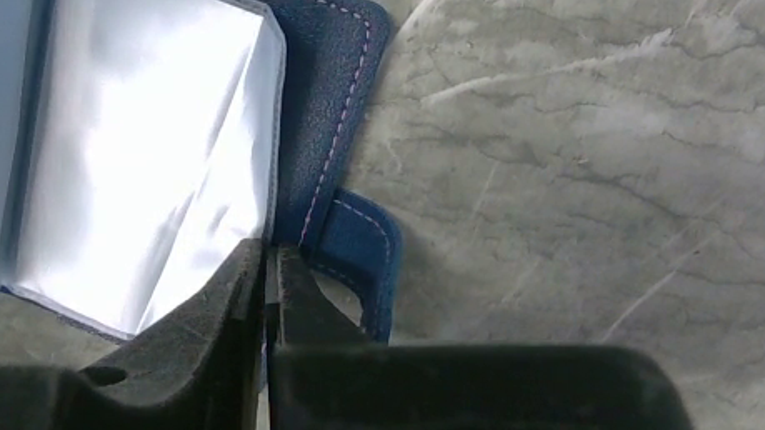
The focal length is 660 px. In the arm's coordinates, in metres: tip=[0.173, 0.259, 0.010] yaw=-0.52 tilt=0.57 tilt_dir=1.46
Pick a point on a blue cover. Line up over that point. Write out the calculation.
Blue cover: pixel (337, 30)
Where the gripper would land: (284, 240)
Gap right in the image: about 0.011 m
Gap up in the image: about 0.049 m
Image right, in the arm's axes = (cos(yaw), sin(yaw)) = (cos(-0.52), sin(-0.52)) = (0.868, -0.497)
Image up, in the arm's axes = (-sin(yaw), cos(yaw)) = (0.497, 0.868)
Move = gap right * image right + gap up * image up = 0.011 * (0.868, -0.497) + 0.049 * (0.497, 0.868) = (0.034, 0.037) m
Target = tip + move = (0.173, 0.259) + (0.034, 0.037) = (0.207, 0.296) m
Length of the move = sqrt(0.034^2 + 0.037^2) = 0.050 m
Lined up to begin with (within 0.02 m)? 0.050 >= 0.02, so no
